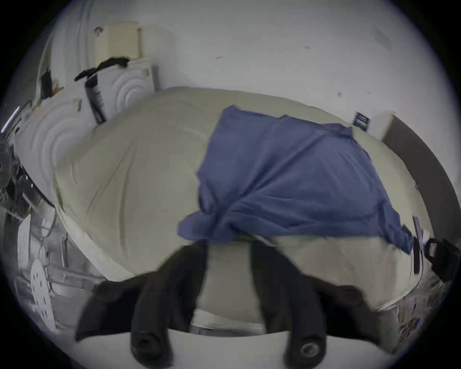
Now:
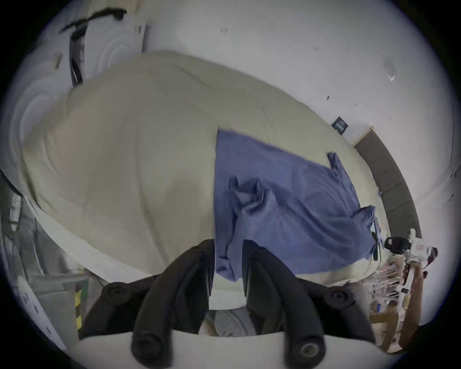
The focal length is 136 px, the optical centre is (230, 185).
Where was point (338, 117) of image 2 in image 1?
[356, 113]
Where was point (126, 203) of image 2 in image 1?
[112, 208]
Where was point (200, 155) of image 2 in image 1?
[175, 168]
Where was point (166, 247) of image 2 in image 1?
[128, 244]
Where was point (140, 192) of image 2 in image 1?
[122, 200]
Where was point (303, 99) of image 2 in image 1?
[315, 102]
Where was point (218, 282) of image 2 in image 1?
hidden
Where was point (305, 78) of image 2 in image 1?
[309, 80]
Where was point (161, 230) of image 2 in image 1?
[128, 230]
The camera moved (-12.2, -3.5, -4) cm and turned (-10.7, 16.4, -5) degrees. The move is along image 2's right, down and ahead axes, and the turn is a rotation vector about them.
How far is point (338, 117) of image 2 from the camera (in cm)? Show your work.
Match in image 1: (356, 113)
Lens distortion: too large to triangulate
Estimated depth ~ 91.2 cm
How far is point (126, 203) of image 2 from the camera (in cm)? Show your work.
Match in image 1: (112, 208)
Lens distortion: too large to triangulate
Estimated depth ~ 16.6 cm
